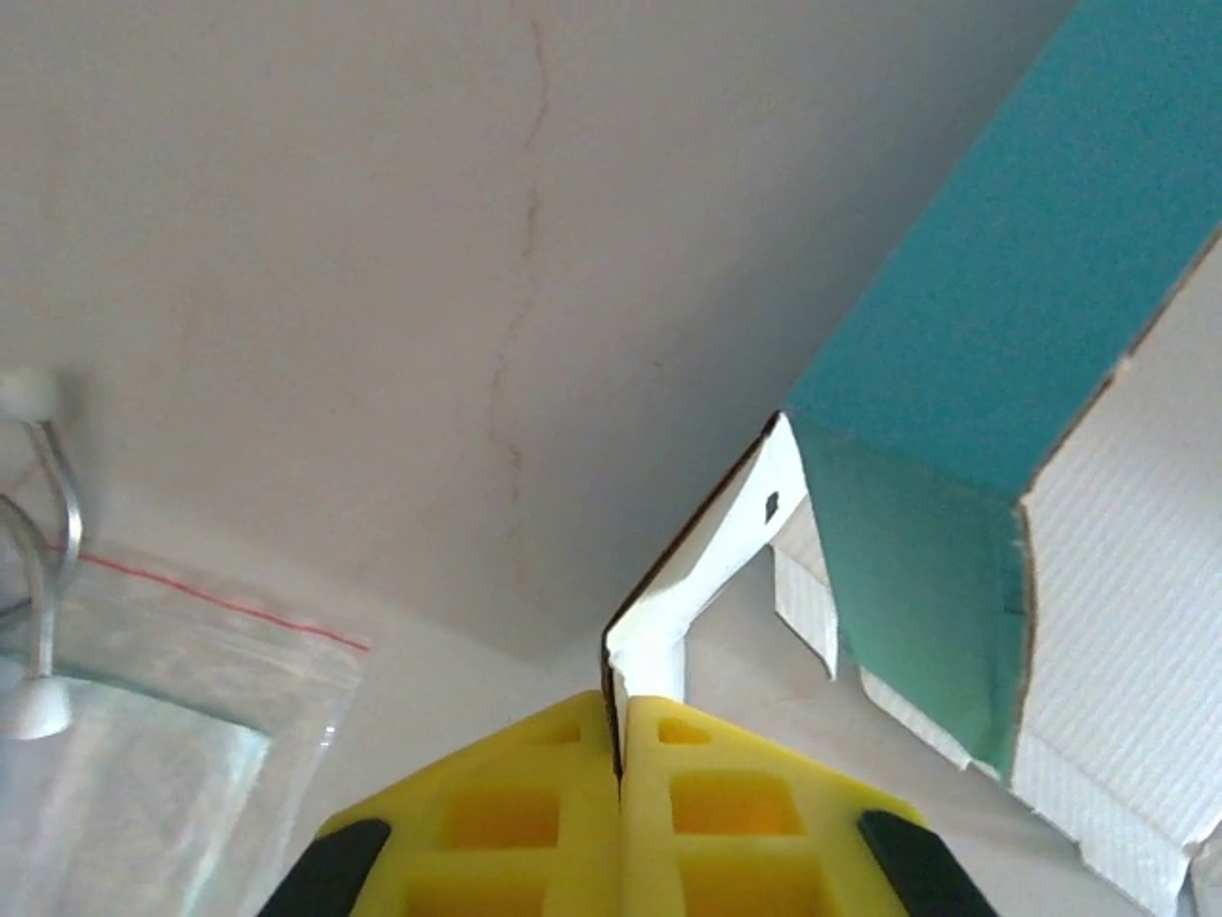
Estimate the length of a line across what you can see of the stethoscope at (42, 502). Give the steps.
Physical size ≈ 8.1 cm
Edge pixels: (42, 371), (42, 736)
Size in pixels = 736 - 371 = 365 px
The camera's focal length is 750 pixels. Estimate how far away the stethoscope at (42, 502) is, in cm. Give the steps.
Distance = focal length * physical size / size in pixels = 750 * 8.1 / 365 = 16.6 cm
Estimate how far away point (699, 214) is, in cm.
19.5
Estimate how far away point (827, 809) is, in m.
0.064
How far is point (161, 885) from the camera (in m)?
0.185
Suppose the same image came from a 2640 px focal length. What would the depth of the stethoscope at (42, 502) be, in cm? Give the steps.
Distance = focal length * physical size / size in pixels = 2640 * 8.1 / 365 = 58.6 cm
